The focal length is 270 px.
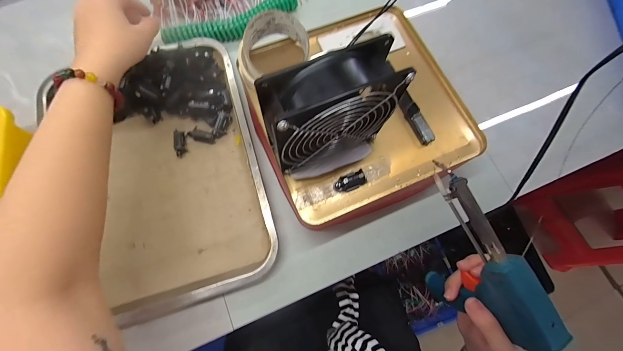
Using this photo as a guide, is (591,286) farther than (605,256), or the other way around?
(591,286)

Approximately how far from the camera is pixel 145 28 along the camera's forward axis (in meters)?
0.31

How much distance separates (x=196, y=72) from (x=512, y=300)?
44.5cm

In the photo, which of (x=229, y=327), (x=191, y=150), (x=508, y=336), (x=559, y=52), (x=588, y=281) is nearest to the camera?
(x=508, y=336)

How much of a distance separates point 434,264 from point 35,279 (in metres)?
1.03

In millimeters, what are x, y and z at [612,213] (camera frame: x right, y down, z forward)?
(1327, 167, 1175)

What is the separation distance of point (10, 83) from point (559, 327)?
28.17 inches

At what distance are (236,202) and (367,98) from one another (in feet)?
0.71

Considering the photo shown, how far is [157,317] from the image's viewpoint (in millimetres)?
307

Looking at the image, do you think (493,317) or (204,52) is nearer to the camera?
(493,317)

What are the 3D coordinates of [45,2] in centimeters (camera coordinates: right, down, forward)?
(-42.9, -27.9, 42.8)

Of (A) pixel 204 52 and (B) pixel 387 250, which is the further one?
(A) pixel 204 52

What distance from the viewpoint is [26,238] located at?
7.20 inches

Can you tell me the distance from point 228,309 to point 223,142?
0.21 meters

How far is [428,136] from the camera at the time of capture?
0.31 m

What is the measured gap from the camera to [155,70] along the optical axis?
368 mm

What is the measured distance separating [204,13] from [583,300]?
5.790ft

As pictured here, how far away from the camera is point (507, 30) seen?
2.301 feet

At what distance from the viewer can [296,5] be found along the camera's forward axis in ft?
1.42

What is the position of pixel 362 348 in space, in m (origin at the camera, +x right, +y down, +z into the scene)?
(0.064, 0.216, 0.333)

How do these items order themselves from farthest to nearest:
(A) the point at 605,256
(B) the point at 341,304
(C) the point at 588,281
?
(C) the point at 588,281 → (A) the point at 605,256 → (B) the point at 341,304

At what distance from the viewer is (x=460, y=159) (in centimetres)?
30.6

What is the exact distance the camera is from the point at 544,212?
3.517 ft
